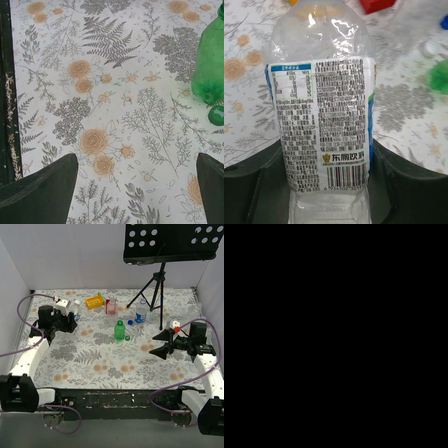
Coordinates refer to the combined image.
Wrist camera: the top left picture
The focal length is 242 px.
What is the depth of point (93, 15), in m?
0.49
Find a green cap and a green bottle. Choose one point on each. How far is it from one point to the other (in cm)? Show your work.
Green cap: pixel (218, 115), depth ~ 34.9 cm
Green bottle: pixel (221, 50), depth ~ 27.7 cm
Difference in the image plane ~ 7.5 cm
Depth difference = 34.9 - 27.7 = 7.2 cm
Straight-line distance = sqrt(difference in the image plane**2 + depth difference**2) = sqrt(7.5**2 + 7.2**2) = 10.4 cm
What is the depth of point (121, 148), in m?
0.35
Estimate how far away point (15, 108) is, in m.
0.40
